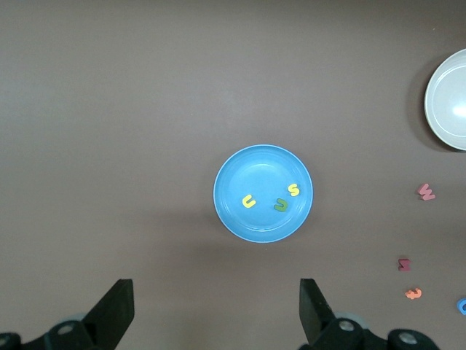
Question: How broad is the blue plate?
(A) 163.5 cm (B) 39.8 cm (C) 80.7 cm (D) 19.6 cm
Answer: (D)

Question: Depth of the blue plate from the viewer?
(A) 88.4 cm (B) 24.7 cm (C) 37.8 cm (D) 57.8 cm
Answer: (D)

